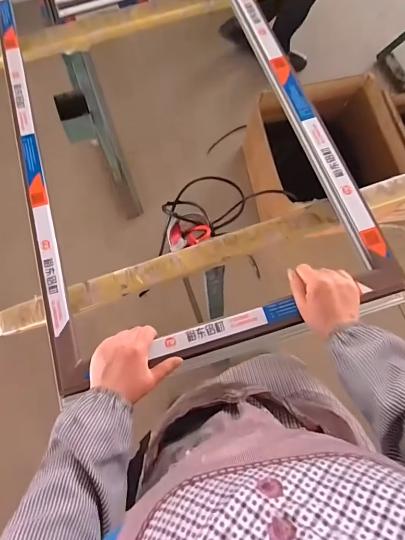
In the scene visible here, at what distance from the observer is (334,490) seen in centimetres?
27.2

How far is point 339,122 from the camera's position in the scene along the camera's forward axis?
4.944 ft

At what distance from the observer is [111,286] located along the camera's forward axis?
64.7cm

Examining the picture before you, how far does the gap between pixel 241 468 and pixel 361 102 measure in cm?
149.3

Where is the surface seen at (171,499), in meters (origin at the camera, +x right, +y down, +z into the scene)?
(-0.027, 0.167, 0.290)

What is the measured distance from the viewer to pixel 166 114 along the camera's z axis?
5.541ft

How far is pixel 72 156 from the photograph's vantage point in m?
1.512

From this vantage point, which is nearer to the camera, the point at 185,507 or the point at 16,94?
the point at 185,507

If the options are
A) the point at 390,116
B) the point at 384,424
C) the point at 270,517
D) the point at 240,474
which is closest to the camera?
the point at 270,517

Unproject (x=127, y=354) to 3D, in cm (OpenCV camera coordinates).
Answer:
(-11.1, 11.4, 50.9)

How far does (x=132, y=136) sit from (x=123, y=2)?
0.764 m

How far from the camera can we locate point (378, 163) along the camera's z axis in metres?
1.404

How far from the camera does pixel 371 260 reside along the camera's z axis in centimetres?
61.4

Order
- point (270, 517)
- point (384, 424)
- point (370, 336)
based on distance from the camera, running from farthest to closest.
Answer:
1. point (370, 336)
2. point (384, 424)
3. point (270, 517)

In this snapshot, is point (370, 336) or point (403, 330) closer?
point (370, 336)

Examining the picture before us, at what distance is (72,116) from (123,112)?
667mm

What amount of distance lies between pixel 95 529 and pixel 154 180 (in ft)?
5.246

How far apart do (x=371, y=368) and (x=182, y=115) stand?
1.563 m

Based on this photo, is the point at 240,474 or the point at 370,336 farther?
the point at 370,336

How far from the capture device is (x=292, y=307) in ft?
1.886

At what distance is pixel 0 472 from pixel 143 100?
1.959m

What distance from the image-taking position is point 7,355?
5.948 ft

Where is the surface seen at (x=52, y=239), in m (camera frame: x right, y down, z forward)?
(-0.269, -0.058, 0.588)
